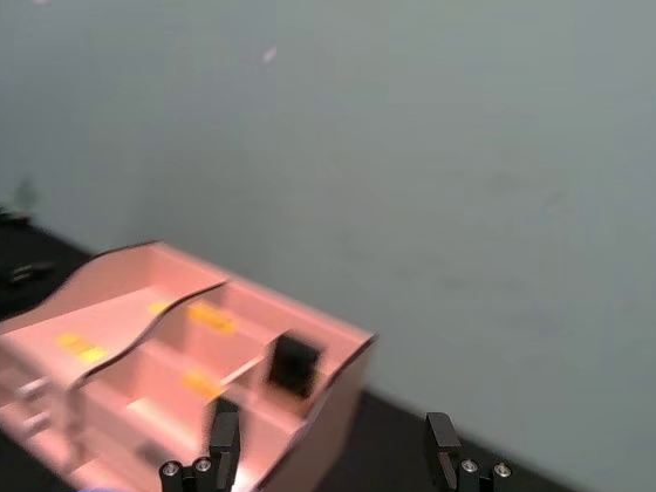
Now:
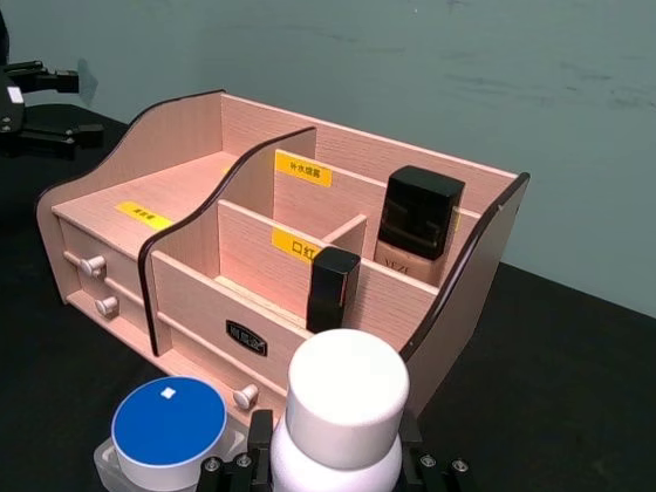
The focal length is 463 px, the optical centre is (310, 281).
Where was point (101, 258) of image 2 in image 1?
[32, 385]
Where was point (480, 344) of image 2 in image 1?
[344, 466]
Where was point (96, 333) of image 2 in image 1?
[16, 447]
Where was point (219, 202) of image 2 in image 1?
[142, 345]
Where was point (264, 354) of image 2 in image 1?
hidden
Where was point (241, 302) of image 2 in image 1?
[149, 433]
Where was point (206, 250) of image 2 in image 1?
[126, 381]
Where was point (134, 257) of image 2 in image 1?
[64, 388]
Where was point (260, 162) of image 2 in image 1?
[178, 313]
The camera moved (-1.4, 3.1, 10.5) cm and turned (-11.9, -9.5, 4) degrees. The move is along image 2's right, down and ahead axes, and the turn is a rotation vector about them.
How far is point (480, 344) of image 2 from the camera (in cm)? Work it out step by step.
Match in image 1: (344, 466)
Lens distortion: small
With the camera's turn undone = (344, 466) rotated by (11.9, 9.5, -4) degrees = (428, 360)
Disparity in x = 428 - 480 = -52 px
Pixels from centre = 428 - 310 = 118 px
Depth = (focal length × move right - pixels from centre × move ahead) / disparity = (463 × (-1.4) - 118 × 10.5) / (-52) = (-648.2 - 1239) / (-52) = -1887.2 / (-52) = 36.3 cm
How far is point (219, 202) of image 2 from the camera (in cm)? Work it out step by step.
Match in image 1: (142, 345)
Lens distortion: small
With the camera's turn undone = (142, 345) rotated by (11.9, 9.5, -4) degrees = (227, 256)
Disparity in y = 256 - 202 = 54 px
Pixels from centre = 256 - 281 = -25 px
Depth = (focal length × move down - pixels from centre × move ahead) / disparity = (463 × 3.1 - (-25) × 10.5) / 54 = (1435.3 - (-262.5)) / 54 = 1697.8 / 54 = 31.4 cm
